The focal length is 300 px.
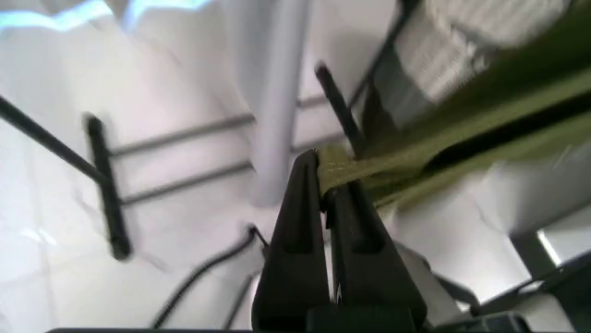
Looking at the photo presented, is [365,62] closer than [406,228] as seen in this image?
No

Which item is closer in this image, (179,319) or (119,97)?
(179,319)

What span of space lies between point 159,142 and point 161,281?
0.38 meters

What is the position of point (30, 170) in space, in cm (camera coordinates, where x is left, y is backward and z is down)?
(68.2, -77.4, 0.8)

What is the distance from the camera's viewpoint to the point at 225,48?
3.322 feet

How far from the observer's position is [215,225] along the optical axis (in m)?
0.80

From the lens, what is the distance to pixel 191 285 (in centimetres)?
73.6

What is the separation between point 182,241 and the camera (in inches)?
30.28

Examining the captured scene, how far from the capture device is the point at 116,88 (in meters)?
0.90

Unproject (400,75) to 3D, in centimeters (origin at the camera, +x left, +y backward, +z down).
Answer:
(-24.4, -68.7, -21.1)

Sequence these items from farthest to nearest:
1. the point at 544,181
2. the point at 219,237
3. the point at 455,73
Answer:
the point at 544,181
the point at 219,237
the point at 455,73

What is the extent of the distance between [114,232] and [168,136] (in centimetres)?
29.5

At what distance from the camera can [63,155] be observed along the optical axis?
58.3 cm

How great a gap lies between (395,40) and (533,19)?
337 mm

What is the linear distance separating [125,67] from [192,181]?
440mm

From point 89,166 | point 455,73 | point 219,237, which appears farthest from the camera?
point 219,237

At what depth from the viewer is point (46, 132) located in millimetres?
527

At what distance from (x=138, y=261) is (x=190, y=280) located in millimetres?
136

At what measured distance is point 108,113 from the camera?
0.87m

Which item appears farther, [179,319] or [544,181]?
[544,181]

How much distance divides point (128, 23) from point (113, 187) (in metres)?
0.57

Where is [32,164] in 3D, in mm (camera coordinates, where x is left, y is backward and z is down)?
(683, -780, -9)

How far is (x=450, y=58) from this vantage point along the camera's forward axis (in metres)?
0.55
